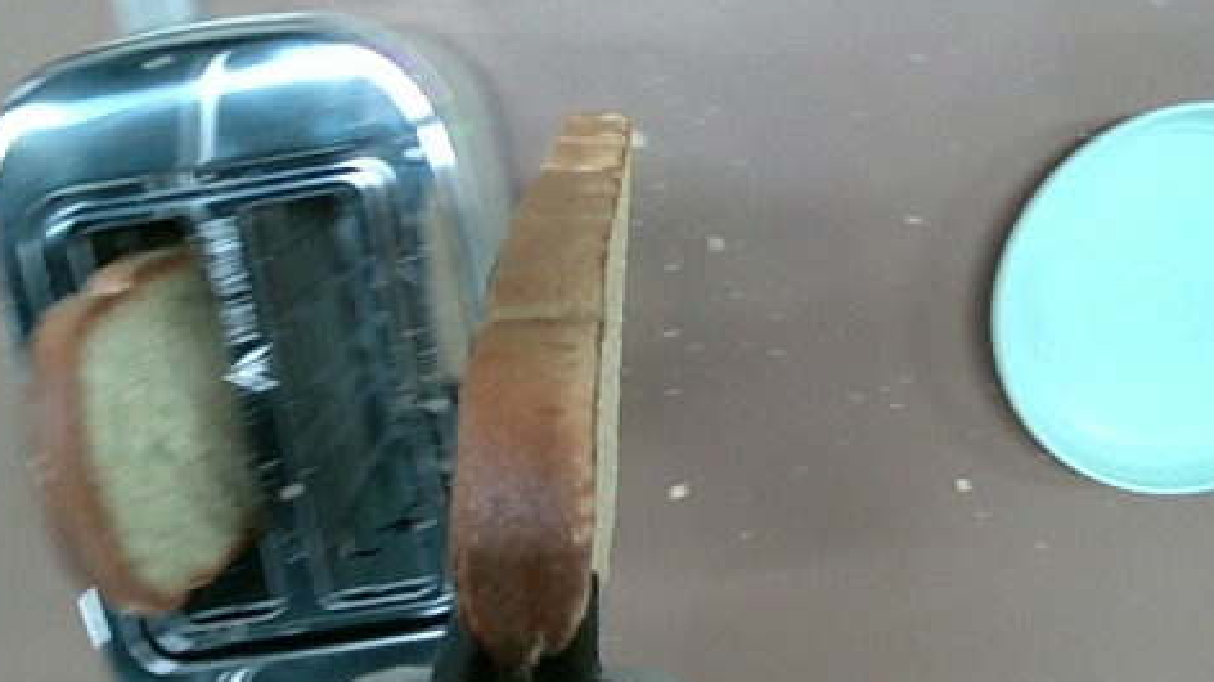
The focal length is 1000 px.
Before I go further, how long is the bread slice at x=150, y=490? I need it in centimetres.
Around 10.6 cm long.
depth of the blue plate
I need it in centimetres.
Roughly 50.2 cm from the viewpoint.
what depth is the bread slice at x=150, y=490 at
I need it in centimetres.
Close to 29.9 cm.
